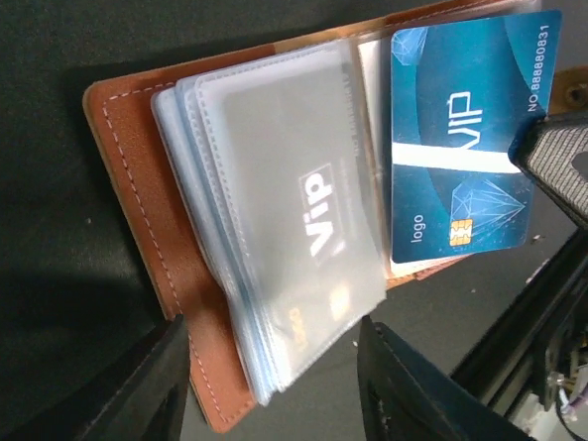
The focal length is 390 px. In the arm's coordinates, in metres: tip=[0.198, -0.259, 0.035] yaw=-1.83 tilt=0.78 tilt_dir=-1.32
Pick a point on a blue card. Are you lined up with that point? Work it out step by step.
Blue card: pixel (472, 81)
Where the gripper would land if it went straight down: (244, 325)
Error right in the picture ≈ 0.072 m
Error up in the picture ≈ 0.071 m
Picture right, in the arm's axes = (cos(yaw), sin(yaw)) = (cos(-1.83), sin(-1.83)) = (-0.256, -0.967)
Picture up, in the arm's axes = (-sin(yaw), cos(yaw)) = (0.967, -0.256)
Move = error right · picture right + error up · picture up = 0.072 · (-0.256, -0.967) + 0.071 · (0.967, -0.256) = (0.050, -0.088) m
Target = tip + move = (0.198, -0.259) + (0.050, -0.088) = (0.248, -0.347) m
Length of the move = √(0.050² + (-0.088)²) = 0.101 m
Lined up (within 0.02 m)? 0.101 ≥ 0.02, so no
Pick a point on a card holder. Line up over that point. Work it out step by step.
Card holder: pixel (117, 108)
Where the gripper would land if it went straight down: (244, 325)
Error right in the picture ≈ -0.030 m
Error up in the picture ≈ 0.055 m
Picture right, in the arm's axes = (cos(yaw), sin(yaw)) = (cos(-1.83), sin(-1.83)) = (-0.256, -0.967)
Picture up, in the arm's axes = (-sin(yaw), cos(yaw)) = (0.967, -0.256)
Move = error right · picture right + error up · picture up = -0.030 · (-0.256, -0.967) + 0.055 · (0.967, -0.256) = (0.061, 0.015) m
Target = tip + move = (0.198, -0.259) + (0.061, 0.015) = (0.259, -0.244) m
Length of the move = √(0.061² + 0.015²) = 0.063 m
Lined up before the move (within 0.02 m)? 0.063 ≥ 0.02, so no
